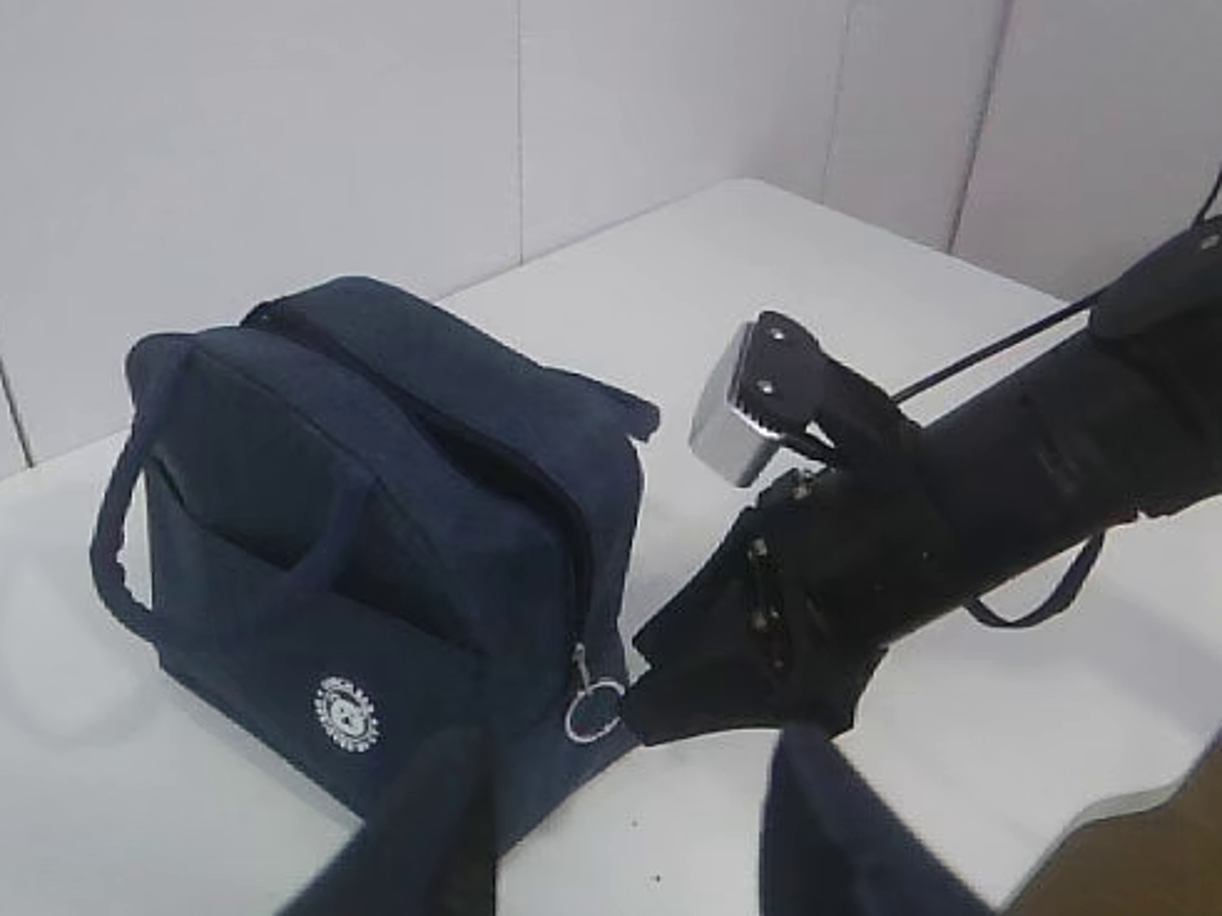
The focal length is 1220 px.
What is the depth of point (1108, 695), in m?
0.626
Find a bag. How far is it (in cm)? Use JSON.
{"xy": [391, 506], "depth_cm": 43.5}
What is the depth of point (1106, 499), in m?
0.394
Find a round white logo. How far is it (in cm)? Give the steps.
Position in the image: (347, 718)
Endpoints: (328, 677), (365, 751)
Size in pixels = √((365 - 328)² + (751 - 677)²) = 83 px
Real size ≈ 3.5 cm
Depth = focal length × real size / size in pixels = 1220 × 3.5 / 83 = 51.4 cm
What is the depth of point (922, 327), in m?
0.903
